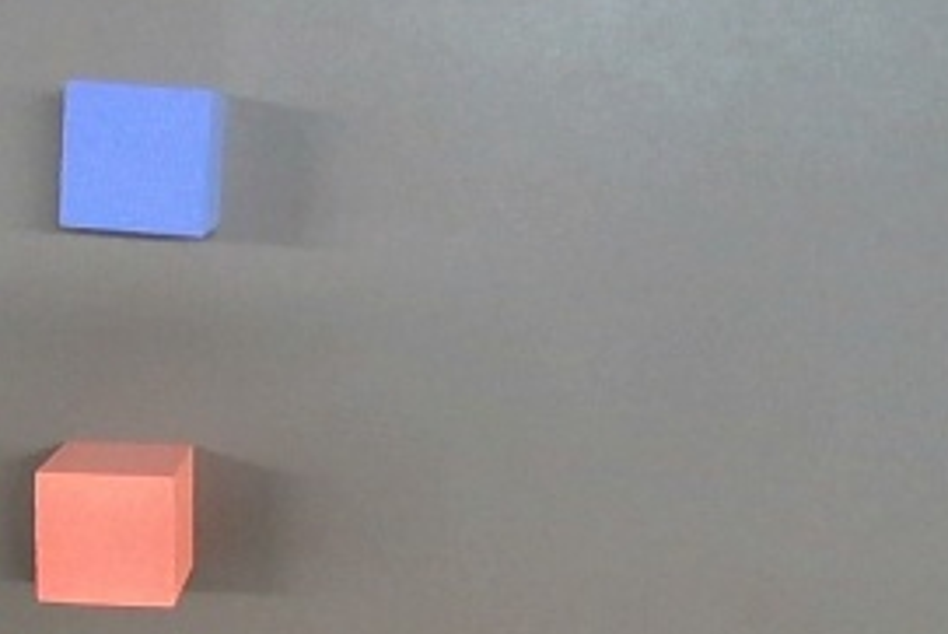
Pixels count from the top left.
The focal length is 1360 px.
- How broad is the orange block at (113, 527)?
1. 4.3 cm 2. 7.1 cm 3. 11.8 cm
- 2. 7.1 cm
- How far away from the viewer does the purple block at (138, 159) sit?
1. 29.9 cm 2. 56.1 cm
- 2. 56.1 cm
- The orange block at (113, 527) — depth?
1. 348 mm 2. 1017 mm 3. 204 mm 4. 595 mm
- 4. 595 mm
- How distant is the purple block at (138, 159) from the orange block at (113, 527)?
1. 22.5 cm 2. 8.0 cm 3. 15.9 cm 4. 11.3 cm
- 3. 15.9 cm
